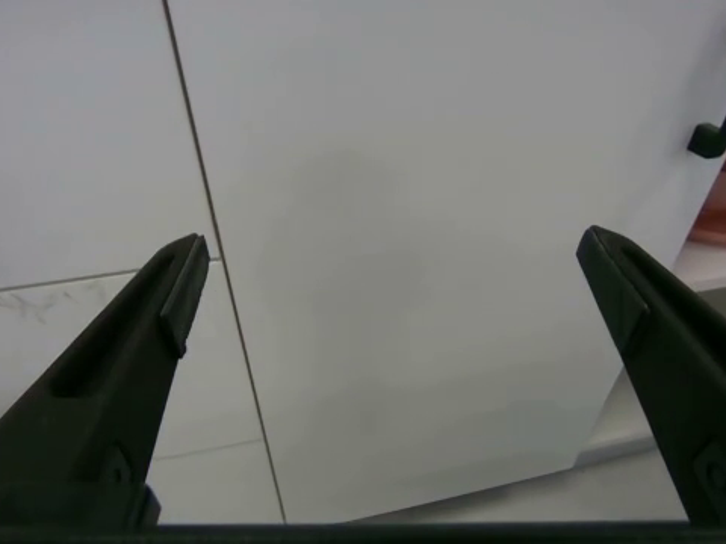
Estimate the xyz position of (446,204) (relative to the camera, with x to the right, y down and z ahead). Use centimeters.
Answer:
(5.6, -4.5, 33.1)

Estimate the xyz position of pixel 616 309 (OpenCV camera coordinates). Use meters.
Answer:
(0.058, 0.009, 0.113)

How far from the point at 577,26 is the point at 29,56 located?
0.281 m

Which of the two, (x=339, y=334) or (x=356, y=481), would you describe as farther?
(x=356, y=481)

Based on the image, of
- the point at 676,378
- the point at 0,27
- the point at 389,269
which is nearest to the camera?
the point at 676,378

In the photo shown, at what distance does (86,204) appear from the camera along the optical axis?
0.284 meters

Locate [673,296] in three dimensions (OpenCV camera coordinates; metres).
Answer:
(0.065, 0.005, 0.103)

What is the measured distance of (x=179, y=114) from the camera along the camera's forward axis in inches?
10.35

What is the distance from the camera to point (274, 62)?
0.841 ft

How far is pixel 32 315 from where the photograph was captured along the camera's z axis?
1.055 feet

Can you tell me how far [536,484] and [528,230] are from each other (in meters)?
0.526

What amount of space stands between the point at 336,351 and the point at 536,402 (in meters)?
0.234

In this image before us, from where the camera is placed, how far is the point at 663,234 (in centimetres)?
39.4

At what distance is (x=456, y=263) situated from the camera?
36.4 centimetres

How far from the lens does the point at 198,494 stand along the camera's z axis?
18.95 inches

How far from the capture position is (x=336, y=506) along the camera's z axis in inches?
21.58

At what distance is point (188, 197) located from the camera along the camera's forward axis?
0.293 m

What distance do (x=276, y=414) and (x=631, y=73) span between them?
14.32 inches

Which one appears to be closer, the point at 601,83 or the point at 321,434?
the point at 601,83

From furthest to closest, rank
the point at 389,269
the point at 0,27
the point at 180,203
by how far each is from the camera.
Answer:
the point at 389,269
the point at 180,203
the point at 0,27

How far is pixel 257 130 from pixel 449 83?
11.1cm

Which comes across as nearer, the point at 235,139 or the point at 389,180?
the point at 235,139

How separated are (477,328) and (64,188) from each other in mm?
310
